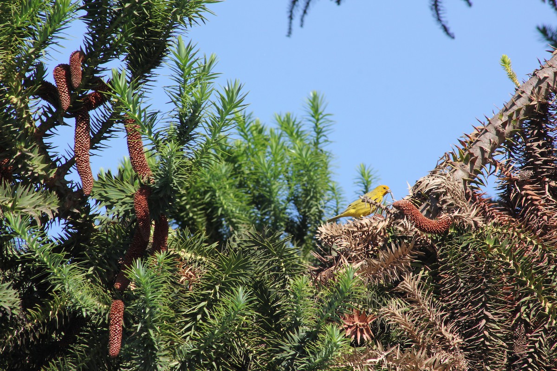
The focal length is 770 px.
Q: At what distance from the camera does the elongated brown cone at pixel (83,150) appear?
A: Approximately 133.8 centimeters.
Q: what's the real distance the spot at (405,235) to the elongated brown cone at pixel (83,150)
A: Somewhere around 59.9 centimeters.
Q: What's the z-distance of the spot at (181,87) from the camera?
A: The depth is 136.3 centimeters.
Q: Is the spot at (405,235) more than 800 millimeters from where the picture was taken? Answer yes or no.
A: Yes
